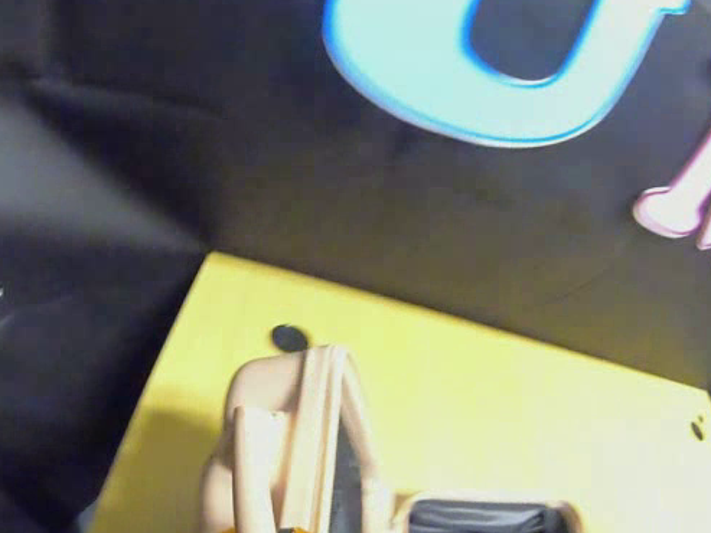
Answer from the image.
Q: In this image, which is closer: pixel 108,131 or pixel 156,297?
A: pixel 108,131
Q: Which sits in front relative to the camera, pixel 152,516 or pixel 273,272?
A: pixel 152,516
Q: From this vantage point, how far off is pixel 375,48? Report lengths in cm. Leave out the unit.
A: 36.5
